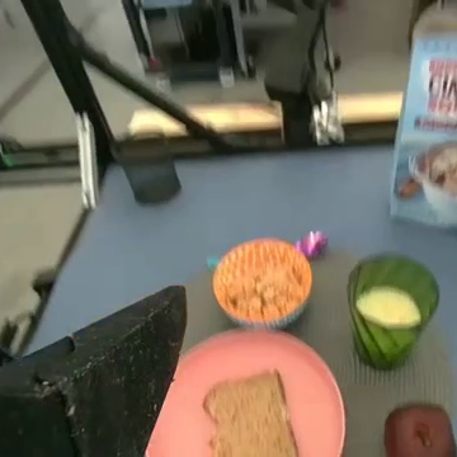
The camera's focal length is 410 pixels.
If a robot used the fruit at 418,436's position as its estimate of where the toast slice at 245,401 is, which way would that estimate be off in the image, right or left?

right

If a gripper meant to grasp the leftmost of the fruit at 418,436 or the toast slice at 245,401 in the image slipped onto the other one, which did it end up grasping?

the fruit

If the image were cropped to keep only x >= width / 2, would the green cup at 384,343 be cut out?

no

